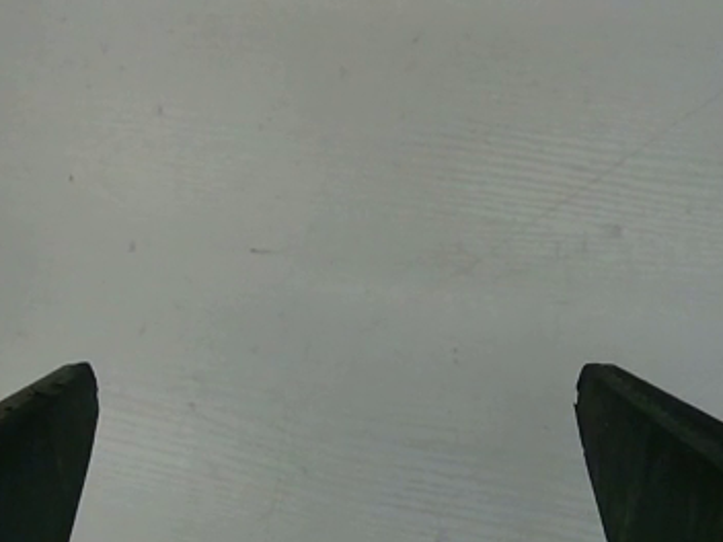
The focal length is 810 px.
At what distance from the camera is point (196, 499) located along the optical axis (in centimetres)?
36.4

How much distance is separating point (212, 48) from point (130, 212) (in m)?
0.084

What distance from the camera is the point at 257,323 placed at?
0.359m

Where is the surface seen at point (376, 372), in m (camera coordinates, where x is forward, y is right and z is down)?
(0.348, 0.007, 0.043)

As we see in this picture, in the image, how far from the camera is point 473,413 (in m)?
0.339

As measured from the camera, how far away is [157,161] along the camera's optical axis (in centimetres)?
36.9

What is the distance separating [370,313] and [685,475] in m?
0.248

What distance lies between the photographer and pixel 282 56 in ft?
1.174

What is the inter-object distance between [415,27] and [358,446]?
182 mm

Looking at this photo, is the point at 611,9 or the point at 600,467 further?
the point at 611,9

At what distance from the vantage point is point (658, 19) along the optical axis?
0.326m

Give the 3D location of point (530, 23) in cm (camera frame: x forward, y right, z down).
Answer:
(33.6, 7.1, -10.3)

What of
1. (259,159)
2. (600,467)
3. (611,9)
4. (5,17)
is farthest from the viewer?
(5,17)

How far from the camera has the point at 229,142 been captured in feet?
1.189

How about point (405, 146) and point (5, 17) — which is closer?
point (405, 146)

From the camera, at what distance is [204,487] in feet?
1.191

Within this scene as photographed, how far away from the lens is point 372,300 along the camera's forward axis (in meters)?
0.348

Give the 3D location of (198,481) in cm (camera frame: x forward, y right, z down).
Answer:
(36.4, -7.4, 9.5)

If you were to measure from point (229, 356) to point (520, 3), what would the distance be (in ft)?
0.647

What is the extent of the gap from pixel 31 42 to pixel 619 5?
270 millimetres

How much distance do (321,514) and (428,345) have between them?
87 millimetres

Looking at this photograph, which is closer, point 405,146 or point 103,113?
point 405,146

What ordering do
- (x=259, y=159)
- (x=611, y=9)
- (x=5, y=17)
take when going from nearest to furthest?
1. (x=611, y=9)
2. (x=259, y=159)
3. (x=5, y=17)
